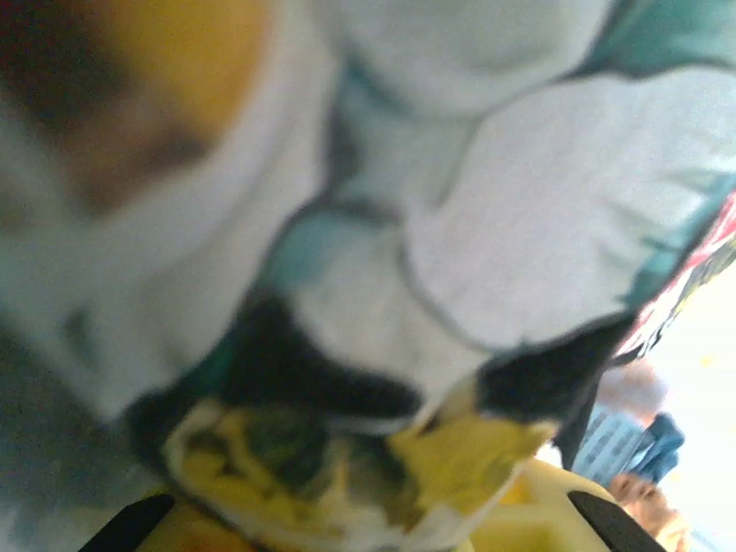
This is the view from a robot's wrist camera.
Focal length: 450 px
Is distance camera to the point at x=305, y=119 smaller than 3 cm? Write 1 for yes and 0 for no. 0
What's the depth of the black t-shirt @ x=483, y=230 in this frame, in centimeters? 5.1
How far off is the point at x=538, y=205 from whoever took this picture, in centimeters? 5.1
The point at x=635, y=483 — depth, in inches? 17.1
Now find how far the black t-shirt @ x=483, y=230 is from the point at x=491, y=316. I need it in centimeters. 1.0
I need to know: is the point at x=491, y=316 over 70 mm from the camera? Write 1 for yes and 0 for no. 0
